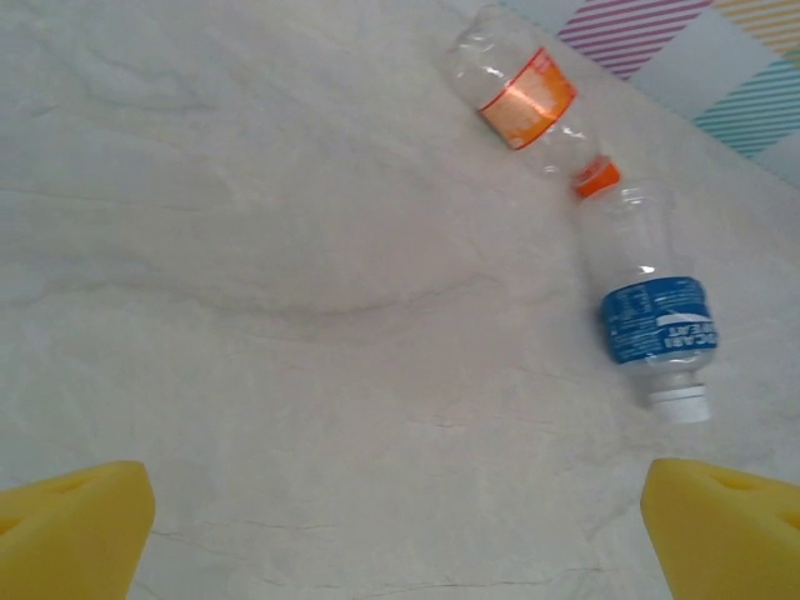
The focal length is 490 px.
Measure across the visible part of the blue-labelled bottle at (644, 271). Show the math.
Actual size ≈ 16.9 cm
Opposite edges: (621, 181), (683, 421)
Apparent size = √((683 − 621)² + (421 − 181)²) = 248 px
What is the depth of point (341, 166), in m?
0.307
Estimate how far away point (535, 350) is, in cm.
31.9
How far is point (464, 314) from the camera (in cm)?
30.7
